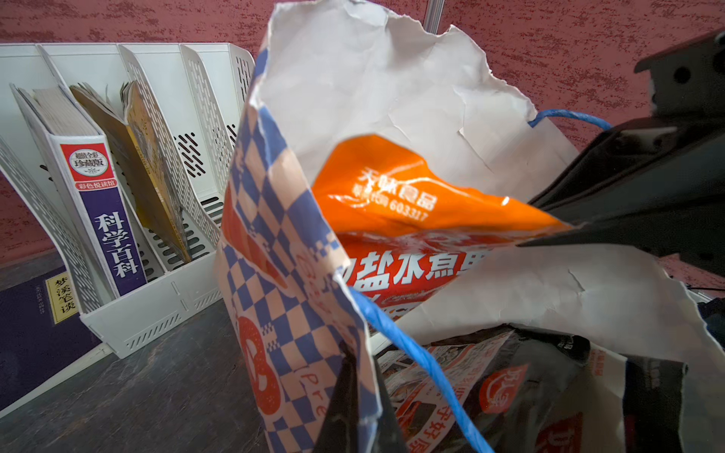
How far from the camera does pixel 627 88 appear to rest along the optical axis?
1.704 ft

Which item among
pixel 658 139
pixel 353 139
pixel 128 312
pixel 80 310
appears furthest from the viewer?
pixel 128 312

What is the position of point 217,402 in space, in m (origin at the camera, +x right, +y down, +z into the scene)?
(-0.169, 0.197, 0.301)

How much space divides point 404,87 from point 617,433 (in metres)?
0.211

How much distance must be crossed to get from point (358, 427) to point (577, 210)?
12.1 centimetres

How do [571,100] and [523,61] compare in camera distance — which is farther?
[523,61]

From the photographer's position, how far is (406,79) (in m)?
0.165

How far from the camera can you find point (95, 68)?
0.352m

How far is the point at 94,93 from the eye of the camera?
0.341m

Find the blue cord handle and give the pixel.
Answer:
[416,356]

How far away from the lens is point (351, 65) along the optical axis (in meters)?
0.142

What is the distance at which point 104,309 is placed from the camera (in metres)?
0.278

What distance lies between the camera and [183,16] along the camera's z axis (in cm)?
40.6

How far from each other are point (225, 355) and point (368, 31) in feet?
1.238

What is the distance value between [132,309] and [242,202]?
33.4cm

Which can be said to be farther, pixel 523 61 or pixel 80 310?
pixel 523 61

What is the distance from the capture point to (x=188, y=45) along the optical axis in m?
0.424

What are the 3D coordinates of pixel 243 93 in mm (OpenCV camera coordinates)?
(-223, -237, 490)
